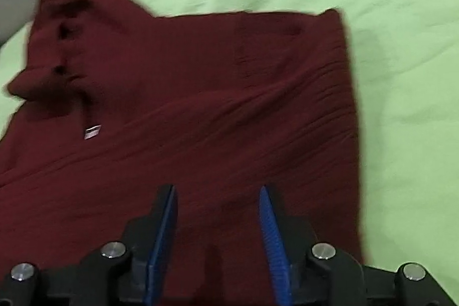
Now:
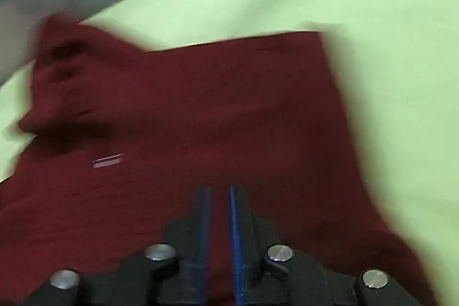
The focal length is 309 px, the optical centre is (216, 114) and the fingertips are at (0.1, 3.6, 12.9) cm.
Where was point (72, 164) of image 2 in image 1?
[66, 130]
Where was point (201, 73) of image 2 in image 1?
[207, 46]
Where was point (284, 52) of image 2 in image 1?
[296, 31]
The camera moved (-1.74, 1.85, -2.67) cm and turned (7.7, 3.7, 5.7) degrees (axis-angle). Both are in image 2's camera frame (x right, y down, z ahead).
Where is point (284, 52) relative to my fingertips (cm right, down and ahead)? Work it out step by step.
Match in image 1: (296, 31)
Lens distortion: too large to triangulate
Estimated depth ≈ 23.2 cm
Right of the camera ≈ 5.3 cm
Down from the camera ≈ -4.8 cm
Offset = (right, down, depth) - fingertips = (5.3, -4.8, 23.2) - (0.1, 3.6, 12.9) = (5.2, -8.4, 10.3) cm
Would closing now pinch that exact spot? no
